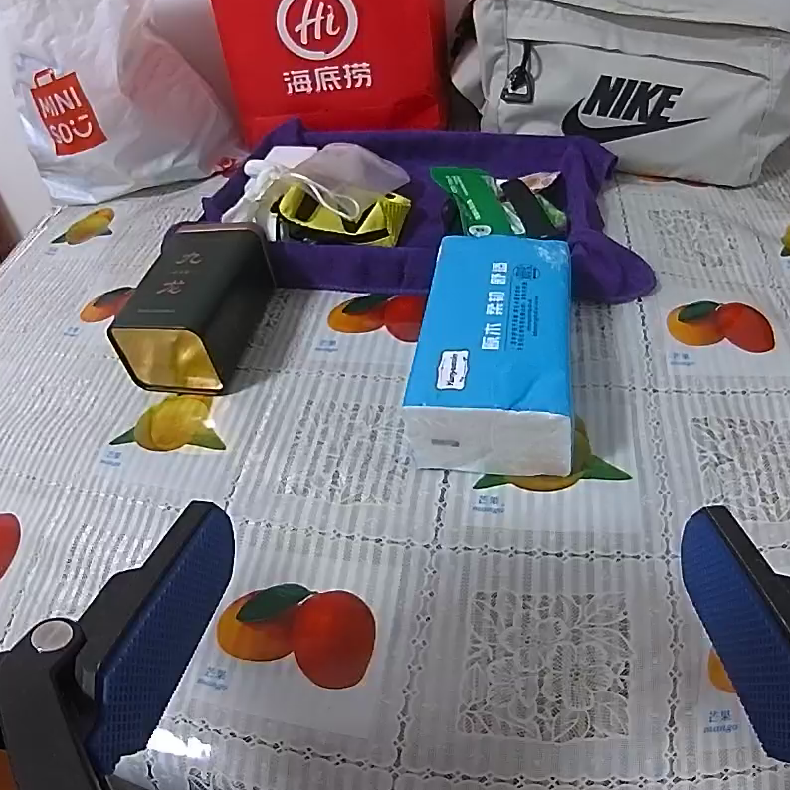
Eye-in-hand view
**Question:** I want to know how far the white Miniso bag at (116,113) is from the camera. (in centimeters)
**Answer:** 52.4 centimeters or so.

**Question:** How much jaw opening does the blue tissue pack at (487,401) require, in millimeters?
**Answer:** roughly 85 millimeters

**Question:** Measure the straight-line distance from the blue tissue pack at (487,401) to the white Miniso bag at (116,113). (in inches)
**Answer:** Just about 19.6 inches.

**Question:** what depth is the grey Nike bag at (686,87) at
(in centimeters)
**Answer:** 52.1 centimeters or so.

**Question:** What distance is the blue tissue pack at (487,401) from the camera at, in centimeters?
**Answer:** Roughly 30.9 centimeters.

